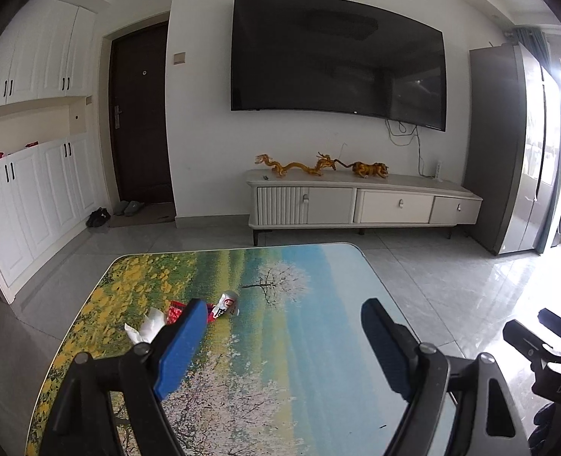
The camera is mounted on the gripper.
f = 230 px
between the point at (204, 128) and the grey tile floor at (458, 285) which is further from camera The point at (204, 128) is further away.
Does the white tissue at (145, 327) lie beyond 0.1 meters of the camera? Yes
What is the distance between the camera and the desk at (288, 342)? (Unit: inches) It's about 11.5 inches away.
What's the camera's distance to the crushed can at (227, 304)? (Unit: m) Roughly 0.331 meters from the viewpoint.
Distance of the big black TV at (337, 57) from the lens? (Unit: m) 1.172 meters from the camera.
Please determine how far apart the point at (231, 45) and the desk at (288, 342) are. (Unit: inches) Close to 61.3 inches.
